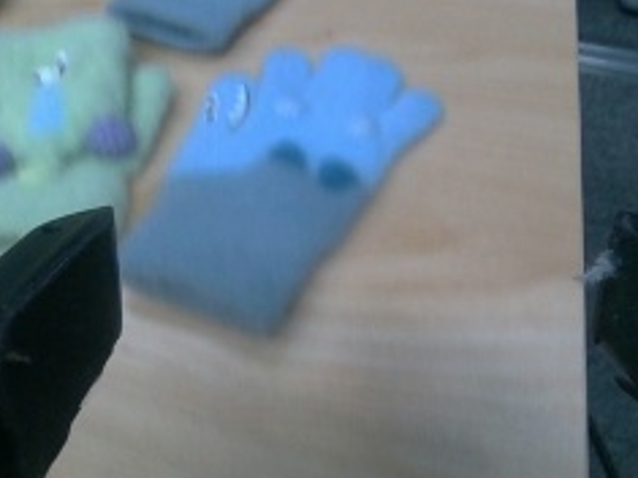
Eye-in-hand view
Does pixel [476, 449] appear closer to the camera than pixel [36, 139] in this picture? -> yep
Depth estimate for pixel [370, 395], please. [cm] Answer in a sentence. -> Along the camera's viewing axis, pixel [370, 395] is 17.0cm out.
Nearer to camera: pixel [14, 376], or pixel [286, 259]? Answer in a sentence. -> Between pixel [14, 376] and pixel [286, 259], the lens is nearest to pixel [14, 376].
